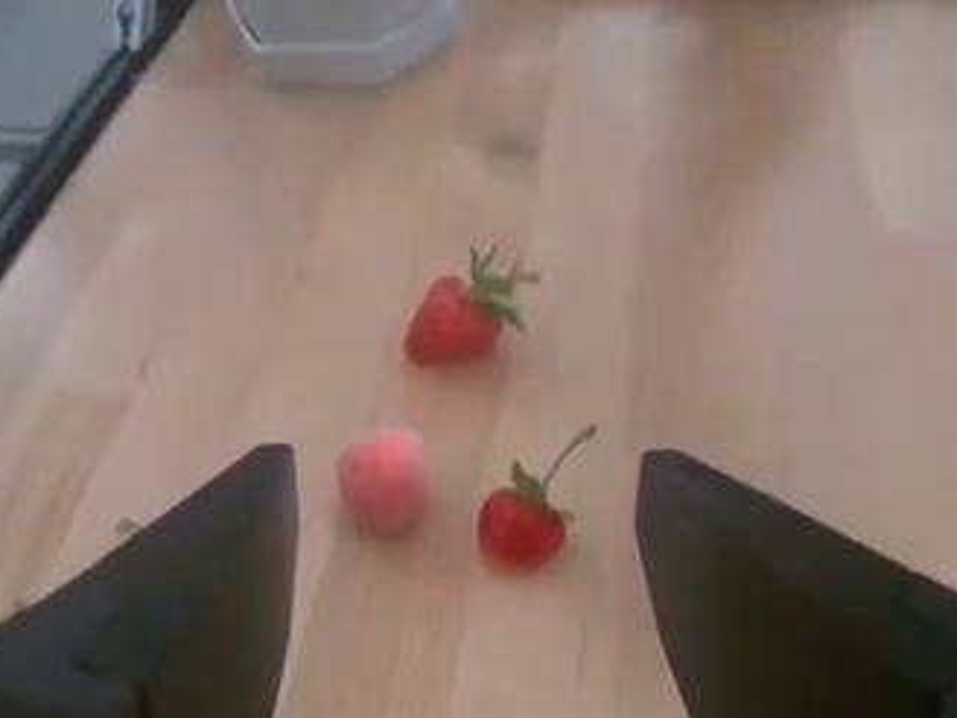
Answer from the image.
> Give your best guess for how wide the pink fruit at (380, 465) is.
Measured across, the pink fruit at (380, 465) comes to 28 millimetres.
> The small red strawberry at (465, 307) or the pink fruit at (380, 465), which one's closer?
Comparing the pink fruit at (380, 465) and the small red strawberry at (465, 307), the smaller distance from the camera belongs to the pink fruit.
